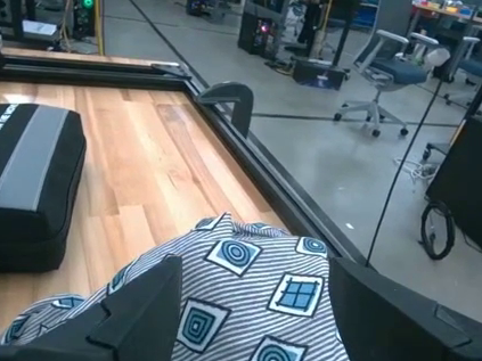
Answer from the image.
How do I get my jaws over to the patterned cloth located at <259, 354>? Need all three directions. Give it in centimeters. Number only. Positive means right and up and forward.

[0, -3, 0]

